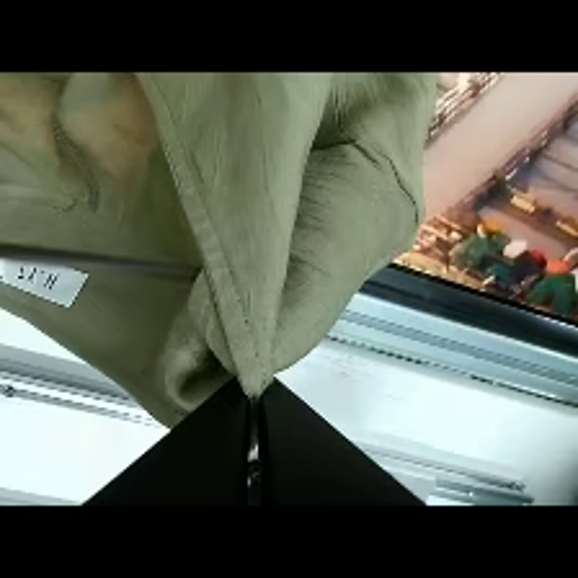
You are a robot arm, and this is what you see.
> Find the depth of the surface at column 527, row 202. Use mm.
373
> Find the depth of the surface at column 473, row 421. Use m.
0.453
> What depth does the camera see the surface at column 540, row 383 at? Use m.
0.439
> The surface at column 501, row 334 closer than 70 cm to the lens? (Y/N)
Y
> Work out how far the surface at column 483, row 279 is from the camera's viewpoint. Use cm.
39.9
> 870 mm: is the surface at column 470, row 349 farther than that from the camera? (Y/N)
N
